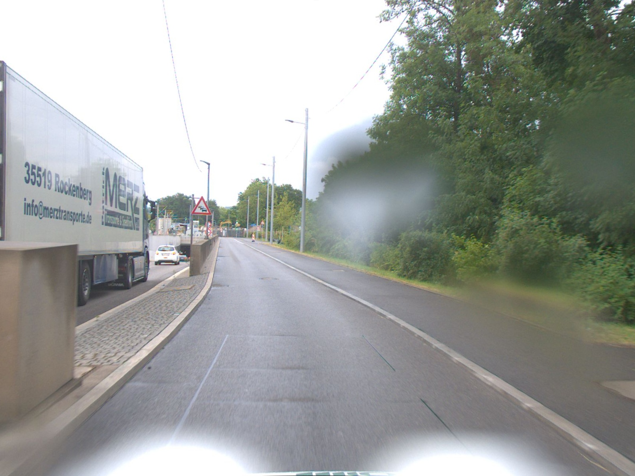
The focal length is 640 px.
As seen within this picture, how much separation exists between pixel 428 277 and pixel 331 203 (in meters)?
42.1

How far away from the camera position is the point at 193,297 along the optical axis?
15512 millimetres

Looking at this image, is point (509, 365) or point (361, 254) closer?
point (509, 365)

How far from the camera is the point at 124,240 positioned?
19.3 meters

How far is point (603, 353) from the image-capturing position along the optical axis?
331 inches

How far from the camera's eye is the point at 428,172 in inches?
1093

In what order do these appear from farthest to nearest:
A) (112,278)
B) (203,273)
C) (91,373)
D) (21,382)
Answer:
(203,273), (112,278), (91,373), (21,382)

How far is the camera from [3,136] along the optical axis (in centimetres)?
954

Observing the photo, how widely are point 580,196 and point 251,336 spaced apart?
38.3 feet

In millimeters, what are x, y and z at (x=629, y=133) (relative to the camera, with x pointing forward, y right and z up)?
(16027, 7794, 2483)

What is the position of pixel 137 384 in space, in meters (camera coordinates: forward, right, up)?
(6.77, -1.90, -1.48)

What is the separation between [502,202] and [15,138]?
18.5m

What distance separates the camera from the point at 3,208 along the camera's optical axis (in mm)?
9486

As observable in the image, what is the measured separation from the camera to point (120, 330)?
10.3 m

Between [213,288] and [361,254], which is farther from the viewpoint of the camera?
[361,254]

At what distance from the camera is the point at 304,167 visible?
51291 mm

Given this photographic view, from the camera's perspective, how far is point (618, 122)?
54.2 feet

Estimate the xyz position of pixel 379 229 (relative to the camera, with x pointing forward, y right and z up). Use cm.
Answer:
(4395, 427, 54)

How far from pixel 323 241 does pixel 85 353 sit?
3982cm

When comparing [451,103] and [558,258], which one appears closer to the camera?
[558,258]

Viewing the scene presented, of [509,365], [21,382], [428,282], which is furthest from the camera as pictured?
[428,282]

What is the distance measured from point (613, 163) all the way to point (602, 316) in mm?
5333

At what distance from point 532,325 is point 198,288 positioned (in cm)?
1021
